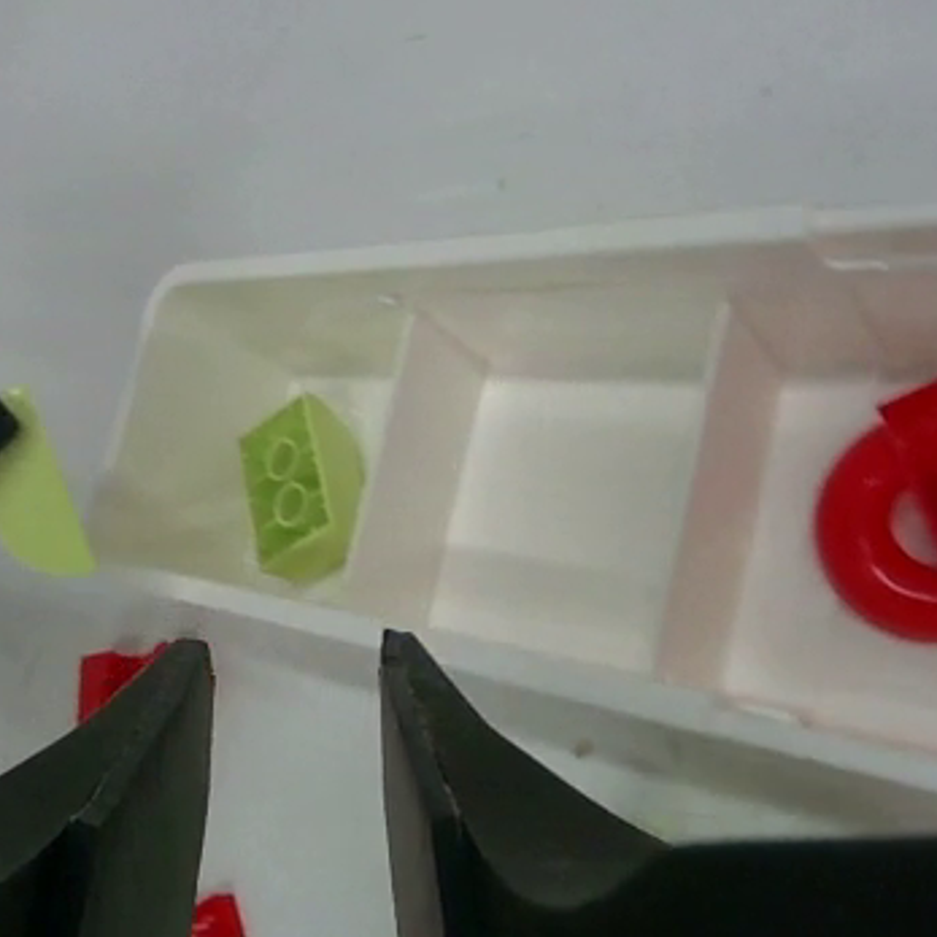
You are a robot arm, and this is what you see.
(1) Does the small red lego near [930, 452] appear somewhere other than left of the photo's centre?
Solution: yes
(2) If the yellow-green lego near [301, 452] and the small red lego near [930, 452] swapped places, would the yellow-green lego near [301, 452] look bigger to the camera afterward?
Solution: yes
(3) Is the sign of range_to(the yellow-green lego near [301, 452]) minus range_to(the small red lego near [930, 452]) negative or positive?
Solution: positive
(4) Which is horizontally closer to the image's left edge, the small red lego near [930, 452] or the yellow-green lego near [301, 452]?
Solution: the yellow-green lego
